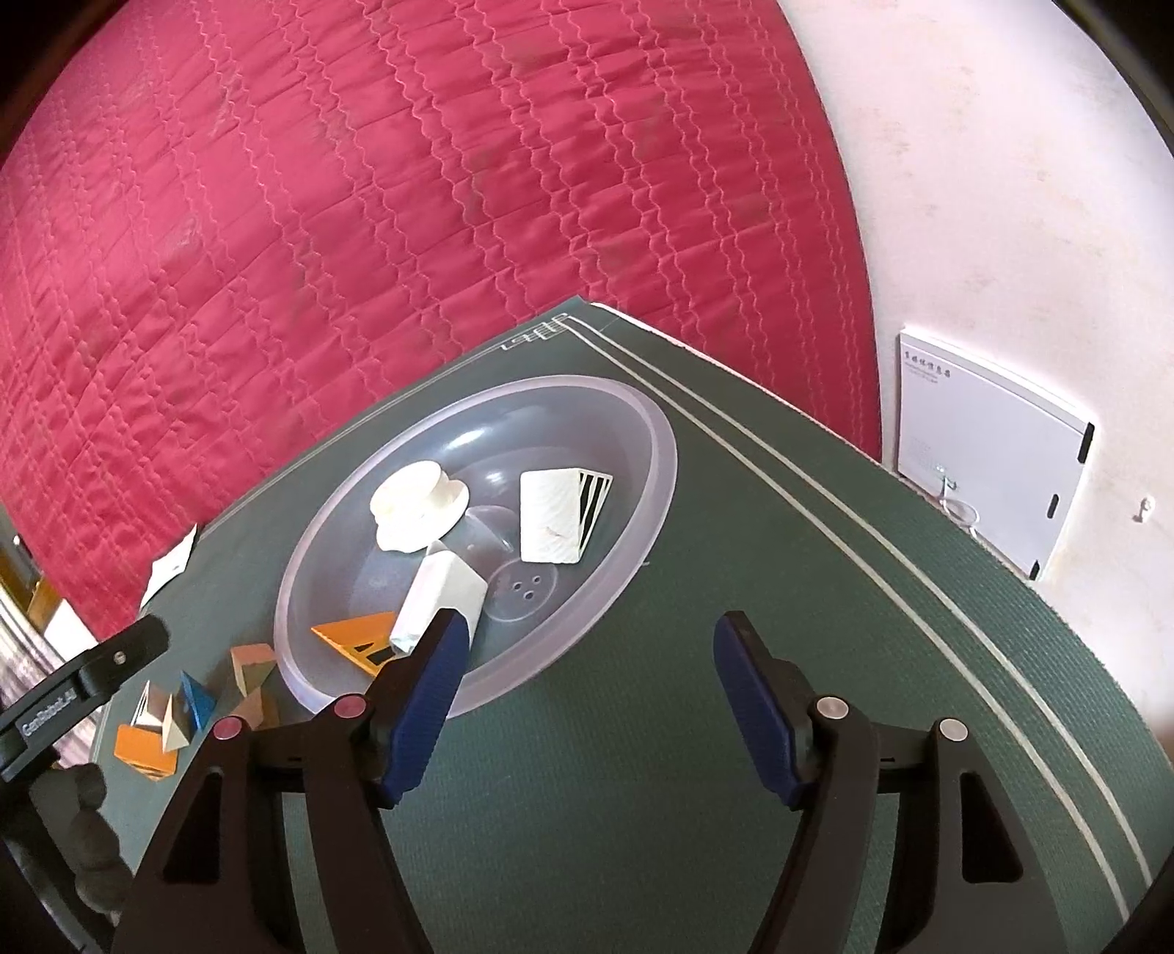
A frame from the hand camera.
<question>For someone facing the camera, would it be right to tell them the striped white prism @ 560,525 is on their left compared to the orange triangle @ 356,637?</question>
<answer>Yes</answer>
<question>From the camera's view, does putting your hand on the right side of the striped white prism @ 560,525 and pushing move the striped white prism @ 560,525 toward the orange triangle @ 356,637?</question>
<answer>Yes</answer>
